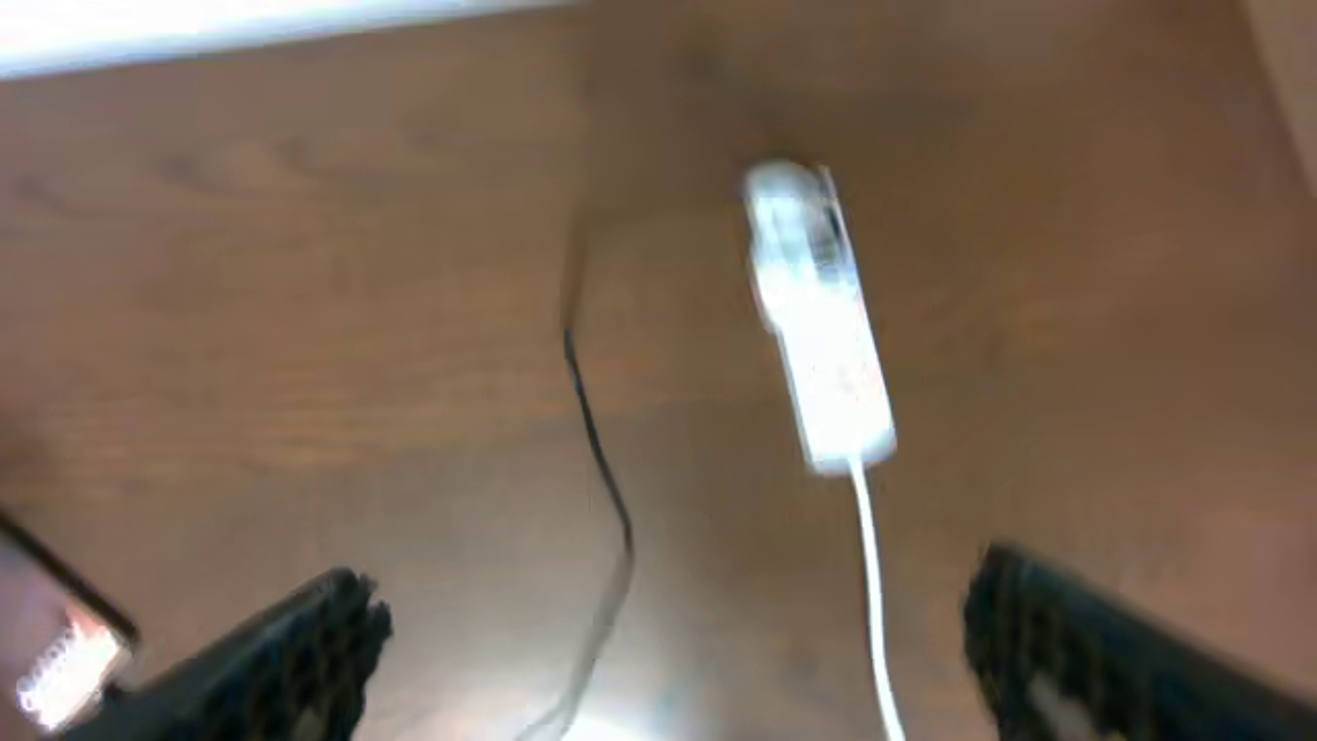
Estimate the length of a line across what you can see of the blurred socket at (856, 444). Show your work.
Real size ≈ 6.5 cm
Opposite edges: (805, 457), (895, 435)
Size in pixels = √((895 - 805)² + (457 - 435)²) = 93 px
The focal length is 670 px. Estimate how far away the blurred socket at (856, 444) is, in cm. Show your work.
Distance from the camera = focal length · real size / size in pixels = 670 · 6.5 / 93 = 46.8 cm
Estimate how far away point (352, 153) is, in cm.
52.4
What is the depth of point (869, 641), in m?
0.466
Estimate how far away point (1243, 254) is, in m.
0.513
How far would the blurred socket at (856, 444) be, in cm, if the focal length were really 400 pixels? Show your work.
Distance from the camera = focal length · real size / size in pixels = 400 · 6.5 / 93 = 28.0 cm
